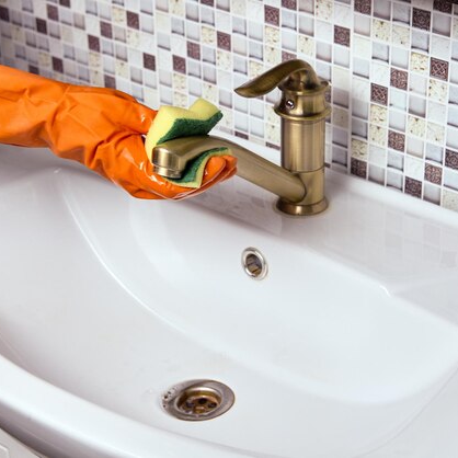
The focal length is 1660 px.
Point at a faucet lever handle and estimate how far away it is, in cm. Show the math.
Position in the image: (282, 79)
Opposite edges: (235, 90), (315, 72)
Span in the image = sqrt((315 - 235)^2 + (90 - 72)^2) = 82 px
Physical span ≈ 7.8 cm
Depth = focal length * physical span / span in the image = 1660 * 7.8 / 82 = 157.9 cm
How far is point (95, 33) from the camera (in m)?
1.859
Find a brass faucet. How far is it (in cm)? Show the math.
Position in the image: (295, 141)
Opposite edges: (161, 174), (323, 124)
Span in the image = sqrt((323 - 161)^2 + (174 - 124)^2) = 170 px
Physical span ≈ 16.5 cm
Depth = focal length * physical span / span in the image = 1660 * 16.5 / 170 = 161.1 cm
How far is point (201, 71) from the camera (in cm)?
178.4
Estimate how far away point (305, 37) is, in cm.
166.9
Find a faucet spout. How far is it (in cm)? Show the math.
Position in the image: (245, 164)
Opposite edges: (153, 148), (305, 185)
Span in the image = sqrt((305 - 153)^2 + (185 - 148)^2) = 156 px
Physical span ≈ 14.9 cm
Depth = focal length * physical span / span in the image = 1660 * 14.9 / 156 = 158.6 cm
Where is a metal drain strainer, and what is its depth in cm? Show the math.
Position in the image: (197, 400)
Opposite edges: (162, 402), (233, 397)
Span in the image = sqrt((233 - 162)^2 + (402 - 397)^2) = 71 px
Physical span ≈ 6.8 cm
Depth = focal length * physical span / span in the image = 1660 * 6.8 / 71 = 159.0 cm
